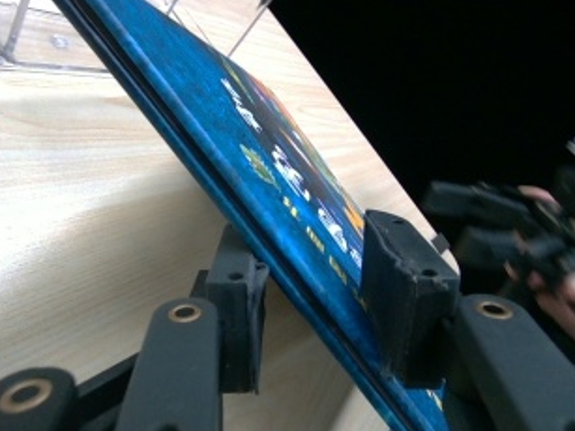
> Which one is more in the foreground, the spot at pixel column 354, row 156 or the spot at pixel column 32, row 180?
The spot at pixel column 32, row 180 sits closer.
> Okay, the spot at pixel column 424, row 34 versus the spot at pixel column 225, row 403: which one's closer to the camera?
The nearer one is the spot at pixel column 225, row 403.
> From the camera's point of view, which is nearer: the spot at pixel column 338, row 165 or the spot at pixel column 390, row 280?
The closer one is the spot at pixel column 390, row 280.
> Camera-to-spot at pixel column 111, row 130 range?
Somewhere near 0.234 m.
